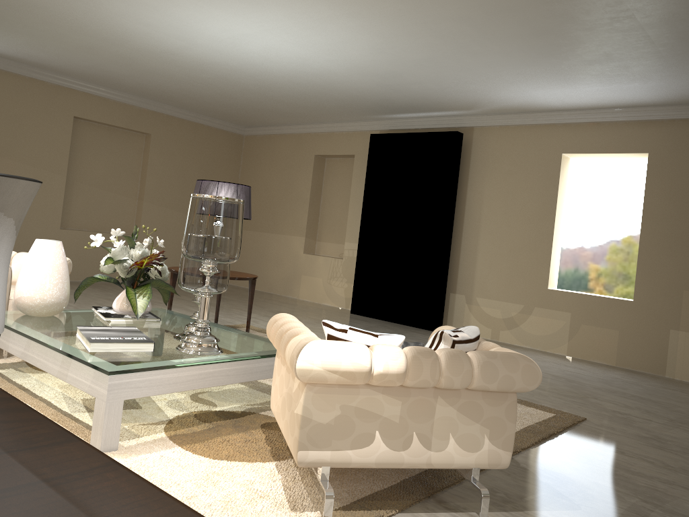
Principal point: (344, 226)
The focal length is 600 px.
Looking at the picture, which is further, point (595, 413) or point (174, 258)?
point (174, 258)

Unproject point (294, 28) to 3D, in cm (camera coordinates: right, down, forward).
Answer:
(-37, -146, 439)

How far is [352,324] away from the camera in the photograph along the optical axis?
6187 mm

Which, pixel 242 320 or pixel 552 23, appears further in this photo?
pixel 242 320

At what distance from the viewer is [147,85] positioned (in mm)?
6844

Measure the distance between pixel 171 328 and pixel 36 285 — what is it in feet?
3.62

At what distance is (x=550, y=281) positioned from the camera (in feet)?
19.3

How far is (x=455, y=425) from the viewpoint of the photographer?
6.44ft

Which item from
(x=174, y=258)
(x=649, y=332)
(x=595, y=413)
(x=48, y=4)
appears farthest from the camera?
(x=174, y=258)

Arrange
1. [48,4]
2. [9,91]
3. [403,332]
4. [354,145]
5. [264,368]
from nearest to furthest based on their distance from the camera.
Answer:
1. [264,368]
2. [48,4]
3. [403,332]
4. [9,91]
5. [354,145]

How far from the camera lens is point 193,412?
106 inches

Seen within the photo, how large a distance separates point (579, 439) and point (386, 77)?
11.4ft

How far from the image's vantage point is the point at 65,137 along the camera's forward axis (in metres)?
6.94

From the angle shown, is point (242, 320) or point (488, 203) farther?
point (488, 203)

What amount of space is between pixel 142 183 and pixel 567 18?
5814 mm

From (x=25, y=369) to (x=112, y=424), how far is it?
1237 mm

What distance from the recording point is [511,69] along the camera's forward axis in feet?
15.6

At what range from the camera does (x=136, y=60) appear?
5793 millimetres

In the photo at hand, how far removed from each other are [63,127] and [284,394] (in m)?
5.94

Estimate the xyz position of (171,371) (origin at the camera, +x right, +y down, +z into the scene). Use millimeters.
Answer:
(-673, 564, 2324)

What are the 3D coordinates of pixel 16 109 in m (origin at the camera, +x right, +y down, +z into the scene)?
(-3.58, -1.28, 6.51)

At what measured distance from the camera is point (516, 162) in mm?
6160

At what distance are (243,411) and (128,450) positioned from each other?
0.69 meters
